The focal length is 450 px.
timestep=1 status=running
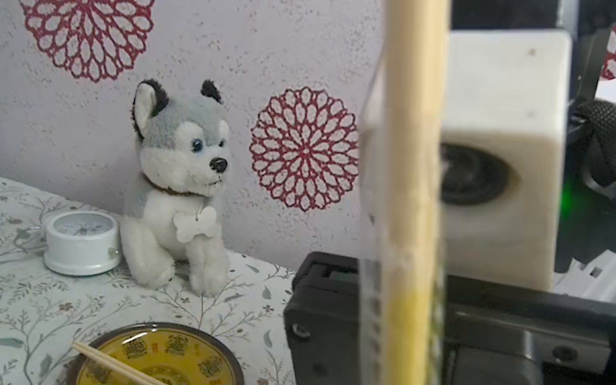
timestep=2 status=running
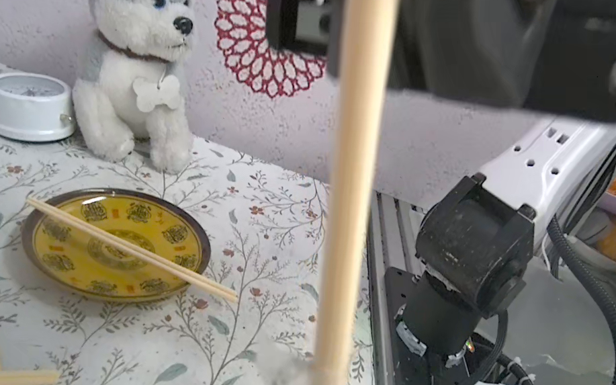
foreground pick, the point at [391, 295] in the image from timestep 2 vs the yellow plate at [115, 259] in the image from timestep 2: the yellow plate at [115, 259] in the image from timestep 2
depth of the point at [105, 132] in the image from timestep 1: 747mm
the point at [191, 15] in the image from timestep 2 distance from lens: 512mm
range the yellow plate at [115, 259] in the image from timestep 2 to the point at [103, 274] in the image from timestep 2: 23mm
